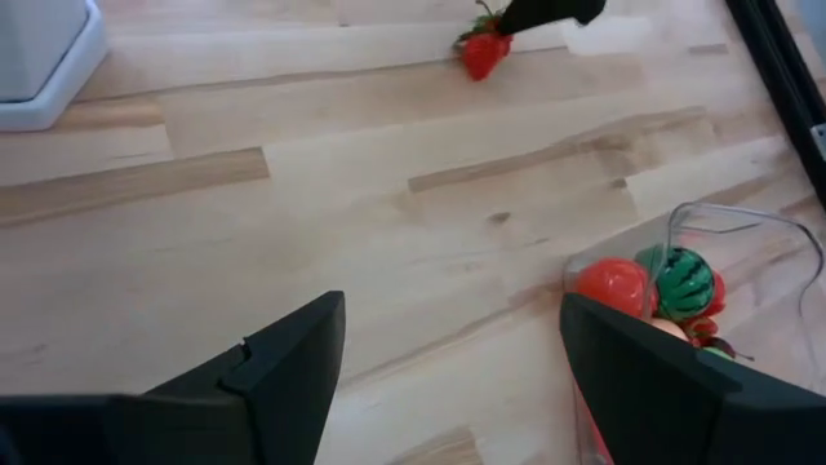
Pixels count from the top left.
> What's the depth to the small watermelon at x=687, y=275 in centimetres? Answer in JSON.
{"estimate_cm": 32.1}
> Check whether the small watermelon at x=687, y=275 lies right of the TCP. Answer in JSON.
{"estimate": true}
